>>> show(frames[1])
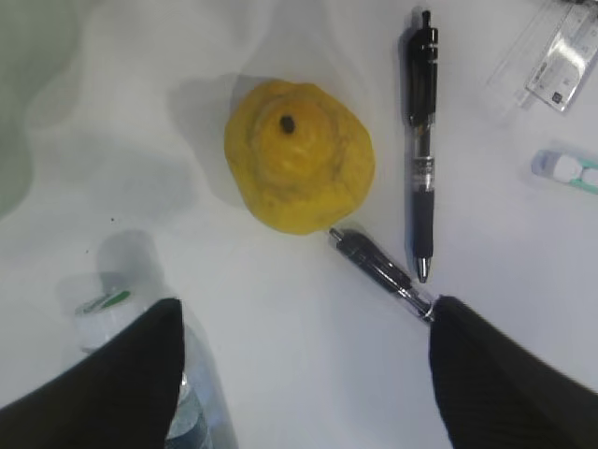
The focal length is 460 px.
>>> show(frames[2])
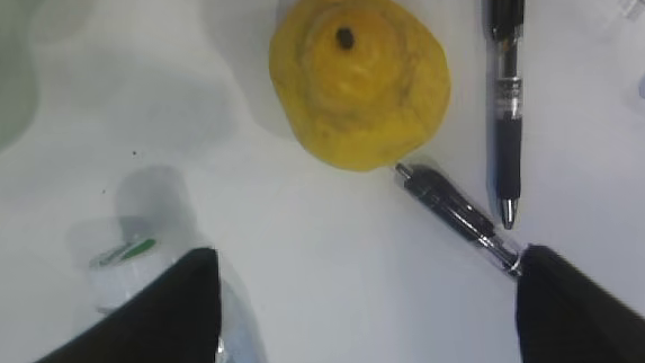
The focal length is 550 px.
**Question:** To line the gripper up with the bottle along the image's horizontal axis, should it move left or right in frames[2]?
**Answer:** left

